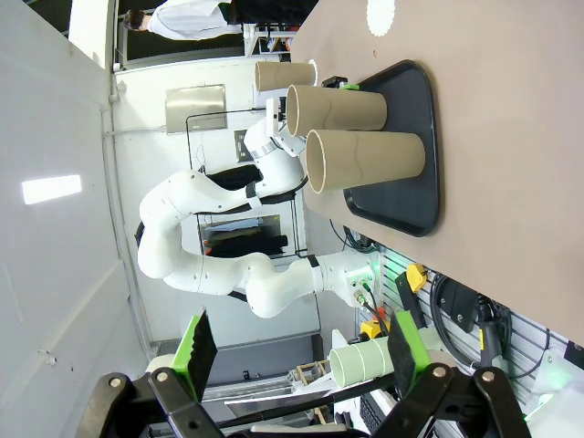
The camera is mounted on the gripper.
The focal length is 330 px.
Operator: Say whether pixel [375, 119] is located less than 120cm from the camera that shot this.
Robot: yes
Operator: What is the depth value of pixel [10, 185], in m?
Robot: about 1.685m
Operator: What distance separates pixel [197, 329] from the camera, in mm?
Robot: about 125mm
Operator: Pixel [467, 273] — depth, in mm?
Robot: about 385mm
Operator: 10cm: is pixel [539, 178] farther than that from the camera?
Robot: yes
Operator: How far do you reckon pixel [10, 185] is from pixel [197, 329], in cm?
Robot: about 250.8cm
